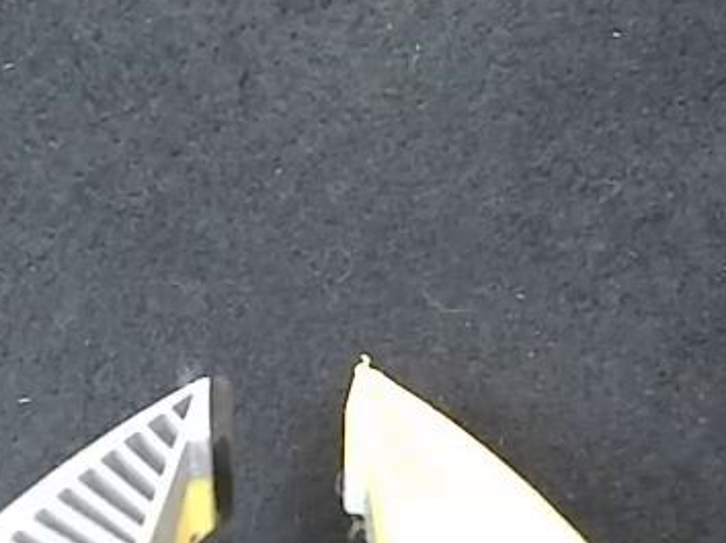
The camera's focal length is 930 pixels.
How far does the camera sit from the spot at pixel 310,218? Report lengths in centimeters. 15.6 centimeters
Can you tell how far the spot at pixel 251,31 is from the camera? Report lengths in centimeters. 16.0 centimeters
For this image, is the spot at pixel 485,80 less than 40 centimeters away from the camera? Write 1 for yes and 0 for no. 1
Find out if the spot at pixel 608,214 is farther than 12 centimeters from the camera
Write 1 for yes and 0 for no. 1
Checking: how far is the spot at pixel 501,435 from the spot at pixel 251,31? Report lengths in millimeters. 80 millimeters
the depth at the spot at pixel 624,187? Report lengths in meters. 0.159 meters
